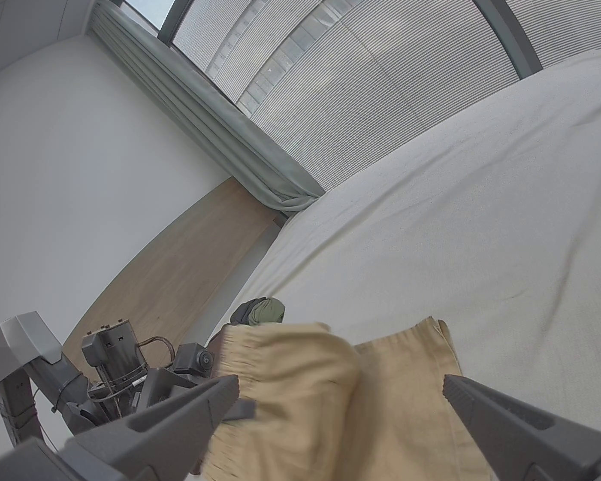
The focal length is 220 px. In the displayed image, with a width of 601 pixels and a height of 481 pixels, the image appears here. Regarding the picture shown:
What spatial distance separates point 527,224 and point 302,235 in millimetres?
804

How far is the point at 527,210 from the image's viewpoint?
20.3 centimetres

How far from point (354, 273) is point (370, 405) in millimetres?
263

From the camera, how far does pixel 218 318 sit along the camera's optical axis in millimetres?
1014

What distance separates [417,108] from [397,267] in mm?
1033

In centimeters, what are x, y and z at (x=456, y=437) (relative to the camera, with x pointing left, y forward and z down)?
(-12.2, 11.0, 16.1)

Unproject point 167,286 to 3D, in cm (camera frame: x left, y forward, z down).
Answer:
(60.4, 93.3, 19.0)

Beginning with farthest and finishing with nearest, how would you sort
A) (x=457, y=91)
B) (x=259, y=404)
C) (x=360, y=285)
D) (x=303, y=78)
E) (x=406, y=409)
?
(x=303, y=78)
(x=457, y=91)
(x=360, y=285)
(x=406, y=409)
(x=259, y=404)

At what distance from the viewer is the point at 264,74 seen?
1.141 metres

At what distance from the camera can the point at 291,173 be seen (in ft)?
4.349

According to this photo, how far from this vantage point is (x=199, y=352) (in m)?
0.196

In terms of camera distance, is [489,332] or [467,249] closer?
[489,332]

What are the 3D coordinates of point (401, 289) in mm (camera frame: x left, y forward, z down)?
(-147, 298, 70)

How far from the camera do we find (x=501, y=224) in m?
0.226

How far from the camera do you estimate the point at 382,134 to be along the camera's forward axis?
1.096 m

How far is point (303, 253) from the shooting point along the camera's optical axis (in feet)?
2.477

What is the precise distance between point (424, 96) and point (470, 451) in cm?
129.7

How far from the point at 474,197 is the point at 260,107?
1323 millimetres

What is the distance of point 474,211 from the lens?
0.286 m

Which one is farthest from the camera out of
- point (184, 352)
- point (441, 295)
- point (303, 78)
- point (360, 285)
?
point (303, 78)

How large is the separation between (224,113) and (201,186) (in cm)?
44.1

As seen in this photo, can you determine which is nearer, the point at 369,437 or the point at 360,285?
the point at 369,437
